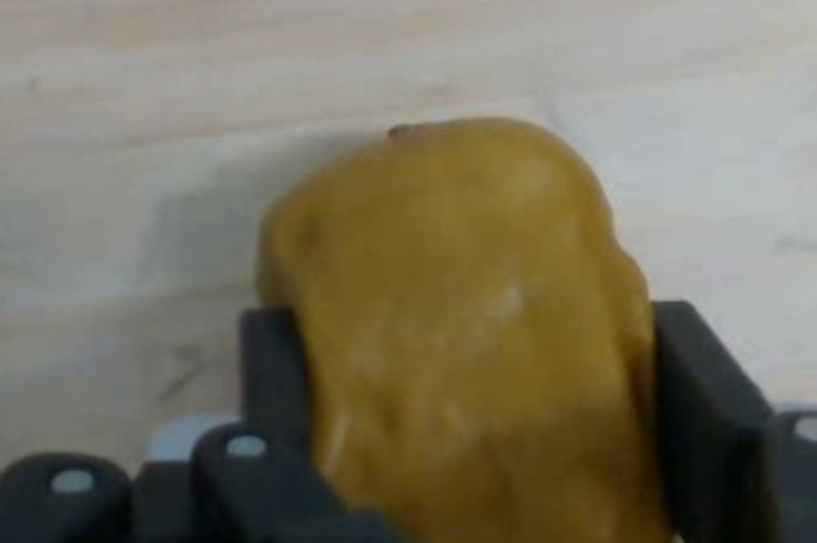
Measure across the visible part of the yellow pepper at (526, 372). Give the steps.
Real size ~ 4.1 cm
Edge pixels: (311, 402), (654, 355)
Size in pixels = sqrt((654 - 311)**2 + (402 - 355)**2) = 346 px
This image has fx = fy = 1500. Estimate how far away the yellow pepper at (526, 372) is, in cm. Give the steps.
Distance from the camera = focal length * real size / size in pixels = 1500 * 4.1 / 346 = 17.8 cm
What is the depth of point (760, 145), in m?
0.210
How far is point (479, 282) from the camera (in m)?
0.176
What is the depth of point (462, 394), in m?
0.171
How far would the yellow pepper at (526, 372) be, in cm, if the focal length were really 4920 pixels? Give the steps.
Distance from the camera = focal length * real size / size in pixels = 4920 * 4.1 / 346 = 58.3 cm
